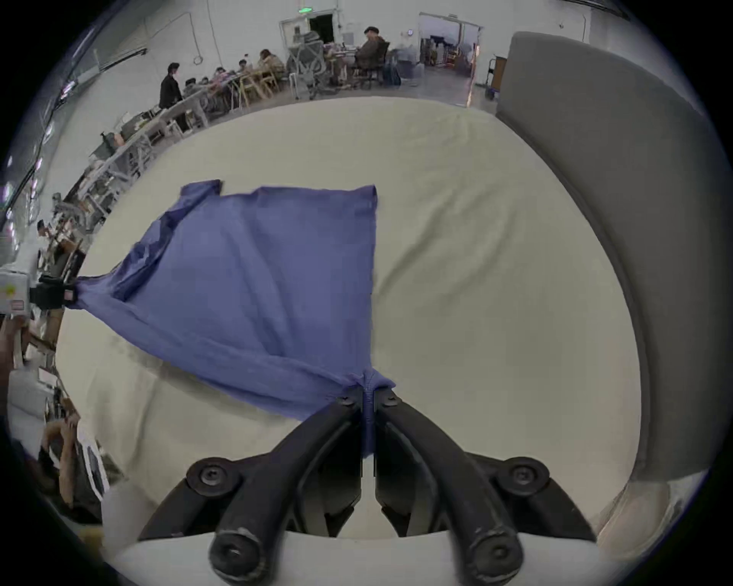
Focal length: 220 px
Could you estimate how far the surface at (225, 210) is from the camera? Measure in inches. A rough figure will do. 15 in.
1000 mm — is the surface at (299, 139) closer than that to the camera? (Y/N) Y
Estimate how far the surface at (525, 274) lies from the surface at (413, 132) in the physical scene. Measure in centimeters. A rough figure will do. 51 cm or so.
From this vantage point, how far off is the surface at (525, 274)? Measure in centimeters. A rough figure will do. Looks like 28 cm.
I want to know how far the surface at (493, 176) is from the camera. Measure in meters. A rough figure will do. 0.41 m from the camera.
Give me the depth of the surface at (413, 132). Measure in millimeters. Close to 511 mm.
